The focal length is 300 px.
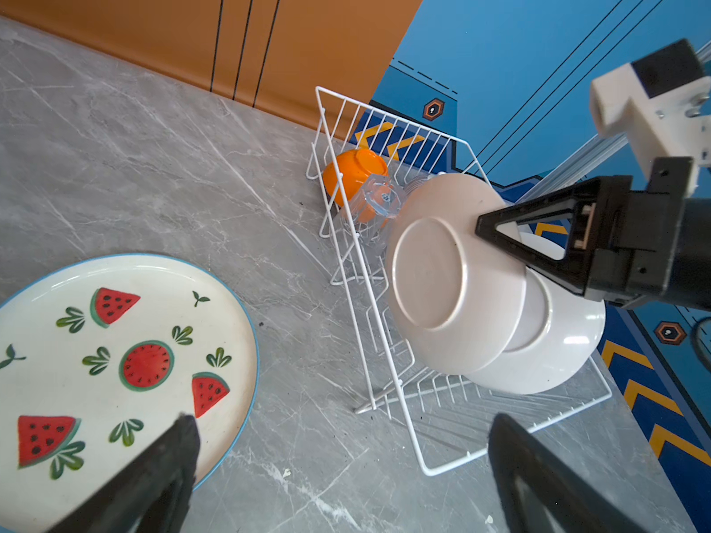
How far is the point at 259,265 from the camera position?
1.211ft

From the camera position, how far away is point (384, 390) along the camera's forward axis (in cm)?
36.4

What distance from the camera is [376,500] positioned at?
0.304 metres

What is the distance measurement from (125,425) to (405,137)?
0.646m

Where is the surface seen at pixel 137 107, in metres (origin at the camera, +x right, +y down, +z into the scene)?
(-0.300, -0.204, 0.398)

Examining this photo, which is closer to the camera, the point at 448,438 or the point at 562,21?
the point at 448,438

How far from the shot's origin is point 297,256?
15.97 inches

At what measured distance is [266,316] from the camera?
342mm

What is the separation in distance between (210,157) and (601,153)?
2.912ft

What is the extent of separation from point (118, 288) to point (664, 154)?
0.418 metres

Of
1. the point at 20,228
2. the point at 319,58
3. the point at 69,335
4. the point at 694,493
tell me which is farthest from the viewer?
the point at 694,493

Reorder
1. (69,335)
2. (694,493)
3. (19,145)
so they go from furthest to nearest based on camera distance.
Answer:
(694,493), (19,145), (69,335)

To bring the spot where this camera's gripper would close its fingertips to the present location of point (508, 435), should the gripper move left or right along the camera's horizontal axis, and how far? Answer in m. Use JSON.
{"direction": "right", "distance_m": 0.049}

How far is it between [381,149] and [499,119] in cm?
26.9

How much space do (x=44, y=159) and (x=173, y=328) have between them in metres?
0.229

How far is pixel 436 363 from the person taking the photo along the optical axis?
0.284 m

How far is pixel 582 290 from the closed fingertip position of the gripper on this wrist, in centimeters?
16.8

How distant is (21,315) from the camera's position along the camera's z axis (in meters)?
0.228

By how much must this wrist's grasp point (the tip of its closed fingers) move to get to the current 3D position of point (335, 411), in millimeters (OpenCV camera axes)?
(-19, 98, 233)

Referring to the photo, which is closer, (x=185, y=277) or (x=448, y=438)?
(x=185, y=277)

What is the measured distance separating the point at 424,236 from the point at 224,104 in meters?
0.413

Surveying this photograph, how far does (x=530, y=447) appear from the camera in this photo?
0.081 m

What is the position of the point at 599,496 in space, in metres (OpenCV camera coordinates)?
(0.052, 0.046, 0.066)

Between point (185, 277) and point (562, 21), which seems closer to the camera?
point (185, 277)

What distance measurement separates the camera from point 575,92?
647mm

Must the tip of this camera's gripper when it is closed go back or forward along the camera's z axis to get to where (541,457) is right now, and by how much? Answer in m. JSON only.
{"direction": "back", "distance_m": 0.018}

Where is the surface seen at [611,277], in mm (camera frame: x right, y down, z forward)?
(132, 5, 159)
